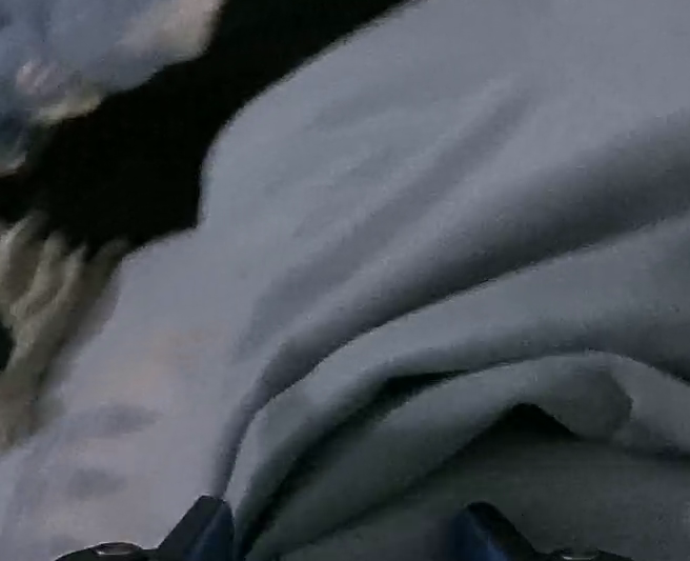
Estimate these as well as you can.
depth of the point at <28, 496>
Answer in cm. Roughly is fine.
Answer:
36 centimetres
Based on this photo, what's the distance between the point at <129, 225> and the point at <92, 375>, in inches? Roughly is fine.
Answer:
5 inches
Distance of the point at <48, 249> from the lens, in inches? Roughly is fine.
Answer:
22 inches
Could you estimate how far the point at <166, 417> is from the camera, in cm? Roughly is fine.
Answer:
36 centimetres
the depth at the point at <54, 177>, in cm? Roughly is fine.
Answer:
53 centimetres
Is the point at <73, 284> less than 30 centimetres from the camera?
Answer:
No
